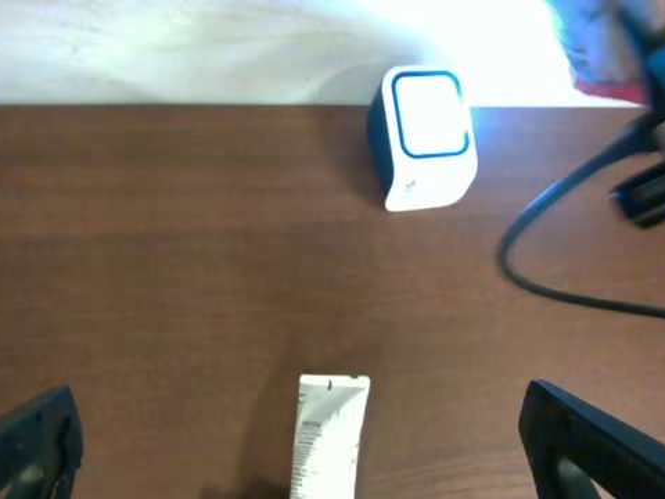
Prompt: If the arm slides the white barcode scanner to the right in the image, does that move it away from or toward the white tube?
A. toward
B. away from
Response: B

Prompt: An arm moving in from the image's left side grabs the first object it reaches horizontally. Which is it, the white tube or the white barcode scanner?
A. the white tube
B. the white barcode scanner
Response: A

Prompt: Scanning the photo from top to bottom, which of the white tube or the white barcode scanner would you reach last?
A. the white tube
B. the white barcode scanner
Response: A

